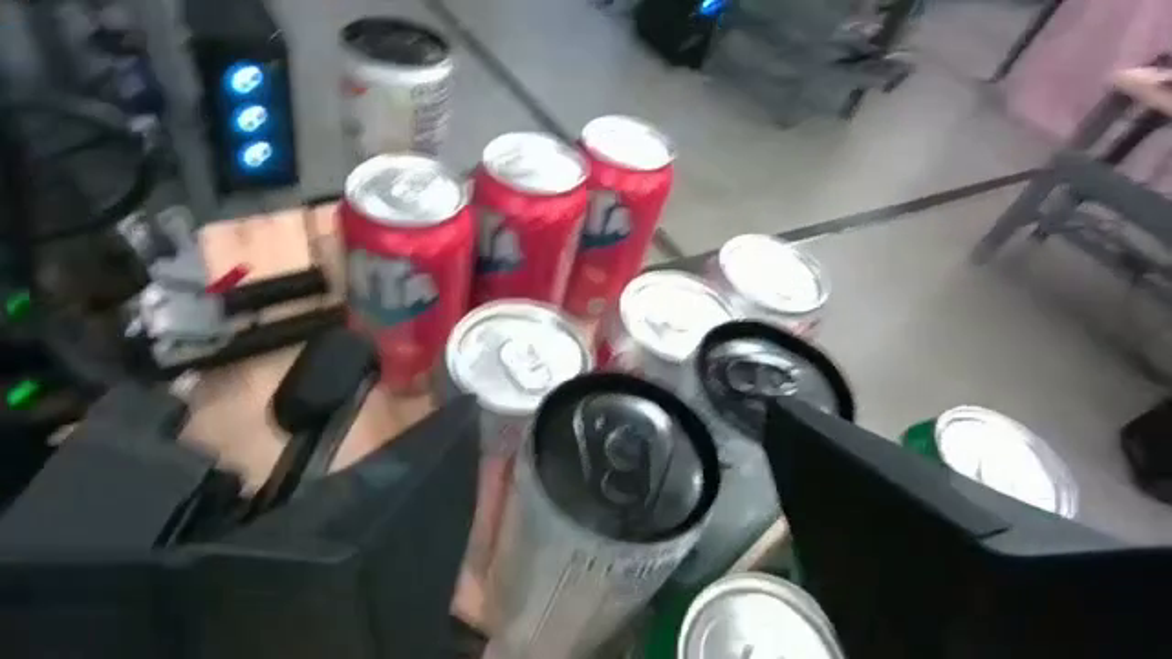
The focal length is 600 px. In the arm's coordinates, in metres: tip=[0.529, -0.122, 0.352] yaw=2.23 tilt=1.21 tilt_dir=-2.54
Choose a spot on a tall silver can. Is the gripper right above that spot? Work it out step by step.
Tall silver can: at (614, 484)
Going straight down, the gripper lands at: (571, 606)
Error right in the image ≈ 0.006 m
Error up in the image ≈ 0.018 m
Image right, in the arm's axes = (cos(yaw), sin(yaw)) = (cos(2.23), sin(2.23)) = (-0.612, 0.790)
Image up, in the arm's axes = (-sin(yaw), cos(yaw)) = (-0.790, -0.612)
Move = error right · image right + error up · image up = 0.006 · (-0.612, 0.790) + 0.018 · (-0.790, -0.612) = (-0.018, -0.006) m
Target = tip + move = (0.529, -0.122) + (-0.018, -0.006) = (0.511, -0.128) m
Length of the move = √((-0.018)² + (-0.006)²) = 0.019 m
Lined up (within 0.02 m)? 0.019 < 0.02, so yes
